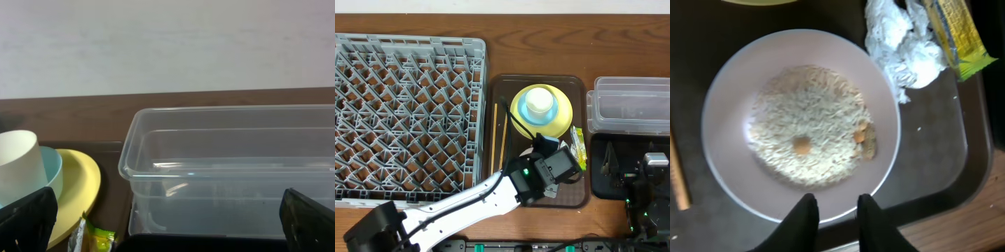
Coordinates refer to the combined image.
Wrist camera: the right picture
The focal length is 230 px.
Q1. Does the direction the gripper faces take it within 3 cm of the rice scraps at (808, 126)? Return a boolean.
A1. true

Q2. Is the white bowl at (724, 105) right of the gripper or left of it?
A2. left

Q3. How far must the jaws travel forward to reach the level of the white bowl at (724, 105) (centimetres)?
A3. roughly 6.0 cm

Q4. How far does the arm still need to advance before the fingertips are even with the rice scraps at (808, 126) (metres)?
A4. roughly 0.079 m

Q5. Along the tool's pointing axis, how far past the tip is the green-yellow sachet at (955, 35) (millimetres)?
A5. roughly 89 mm

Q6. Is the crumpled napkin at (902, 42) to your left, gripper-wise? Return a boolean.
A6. false

